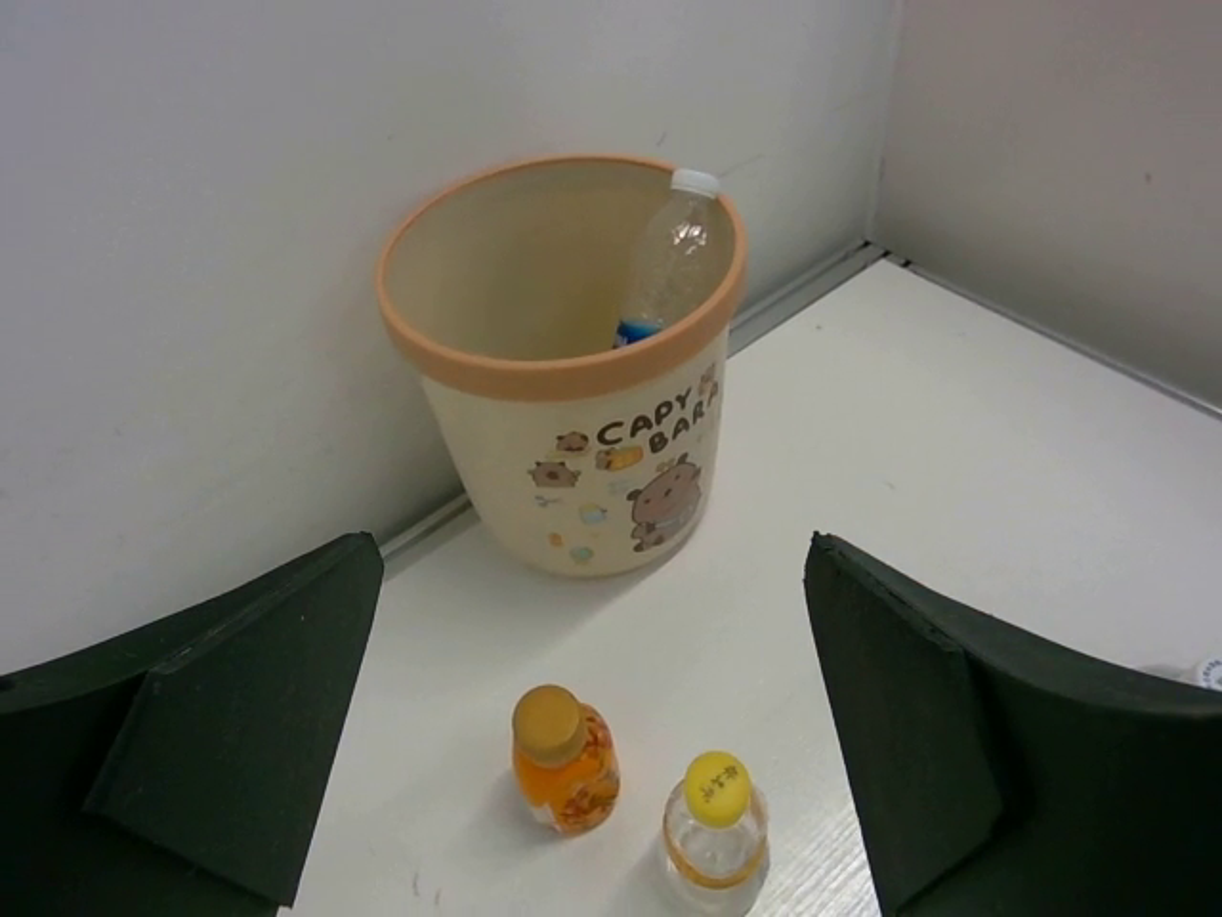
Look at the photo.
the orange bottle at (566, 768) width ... 5.9 cm
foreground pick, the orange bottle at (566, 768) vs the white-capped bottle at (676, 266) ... the orange bottle
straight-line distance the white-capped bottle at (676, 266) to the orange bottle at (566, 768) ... 31.9 cm
